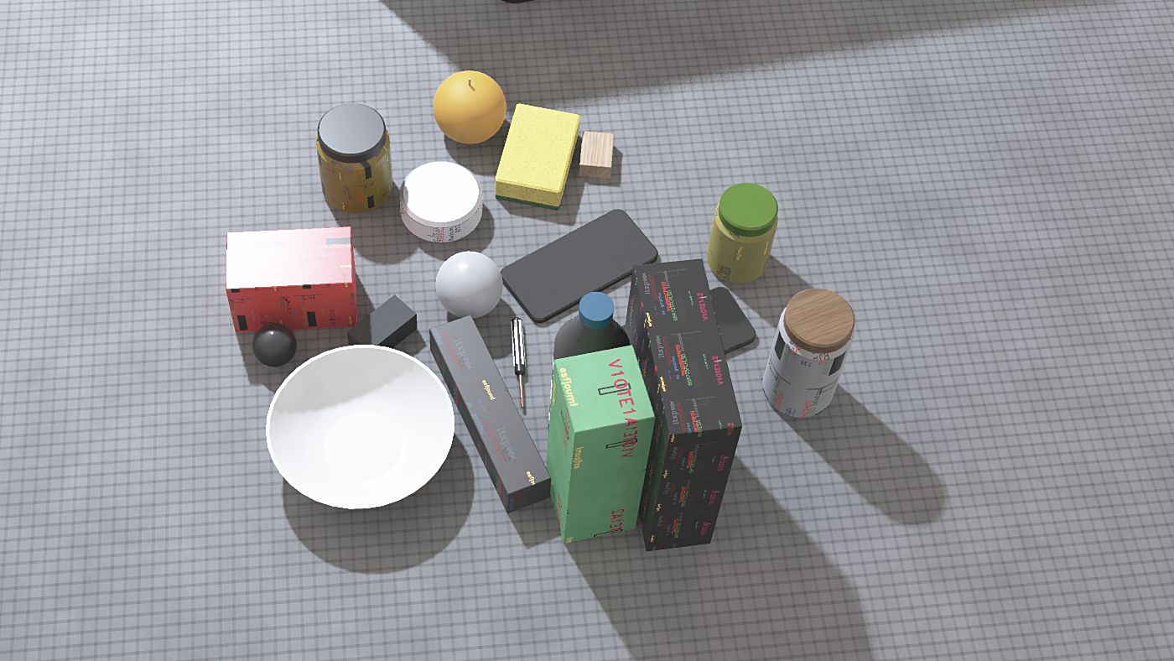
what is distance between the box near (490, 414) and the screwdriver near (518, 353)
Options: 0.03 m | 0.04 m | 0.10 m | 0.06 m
0.10 m
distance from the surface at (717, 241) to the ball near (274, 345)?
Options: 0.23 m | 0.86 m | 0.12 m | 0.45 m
0.45 m
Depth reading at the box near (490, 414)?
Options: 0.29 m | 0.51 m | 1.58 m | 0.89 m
1.58 m
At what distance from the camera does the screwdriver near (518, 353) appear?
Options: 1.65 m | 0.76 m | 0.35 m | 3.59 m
1.65 m
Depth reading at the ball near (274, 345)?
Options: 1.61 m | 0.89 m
1.61 m
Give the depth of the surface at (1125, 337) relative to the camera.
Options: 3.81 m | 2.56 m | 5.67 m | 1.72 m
1.72 m
